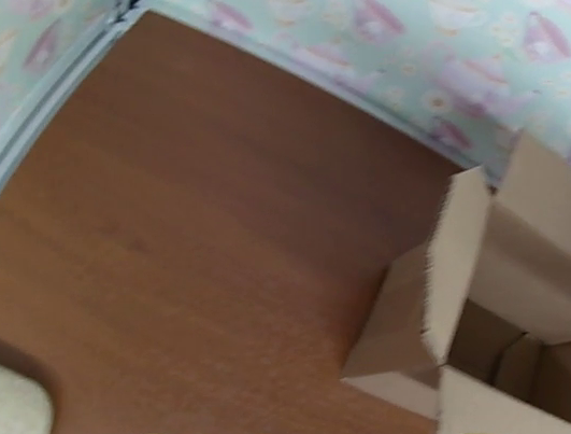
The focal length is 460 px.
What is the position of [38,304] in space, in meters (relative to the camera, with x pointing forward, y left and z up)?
(0.339, 0.214, -0.072)

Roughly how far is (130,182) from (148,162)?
2.8cm

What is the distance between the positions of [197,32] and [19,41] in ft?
0.708

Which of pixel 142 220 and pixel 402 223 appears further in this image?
pixel 402 223

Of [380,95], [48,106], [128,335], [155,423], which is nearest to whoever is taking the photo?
[155,423]

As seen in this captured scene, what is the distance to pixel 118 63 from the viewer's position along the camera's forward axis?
458 mm

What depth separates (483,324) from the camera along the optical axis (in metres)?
0.459

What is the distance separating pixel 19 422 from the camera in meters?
0.268

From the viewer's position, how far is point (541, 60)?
416mm

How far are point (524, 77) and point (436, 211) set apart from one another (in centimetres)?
19.1

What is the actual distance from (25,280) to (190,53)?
305 mm

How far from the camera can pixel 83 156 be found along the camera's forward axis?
1.327ft

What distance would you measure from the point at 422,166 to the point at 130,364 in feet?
1.265

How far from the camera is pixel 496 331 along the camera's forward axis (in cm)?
46.1

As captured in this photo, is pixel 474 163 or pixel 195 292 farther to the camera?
pixel 474 163

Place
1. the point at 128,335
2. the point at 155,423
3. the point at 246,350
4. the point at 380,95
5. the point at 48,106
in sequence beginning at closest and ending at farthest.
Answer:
the point at 155,423
the point at 128,335
the point at 246,350
the point at 48,106
the point at 380,95

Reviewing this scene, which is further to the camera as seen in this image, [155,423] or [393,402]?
[393,402]

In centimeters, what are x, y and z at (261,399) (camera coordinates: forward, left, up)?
(36.4, 2.2, -15.3)

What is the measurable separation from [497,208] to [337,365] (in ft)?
0.653

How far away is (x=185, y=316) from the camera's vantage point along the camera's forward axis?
375 millimetres

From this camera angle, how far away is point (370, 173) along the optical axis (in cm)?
49.3

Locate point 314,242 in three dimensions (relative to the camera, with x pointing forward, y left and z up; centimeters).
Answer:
(43.9, -2.8, -2.5)

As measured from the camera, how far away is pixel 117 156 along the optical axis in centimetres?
41.5
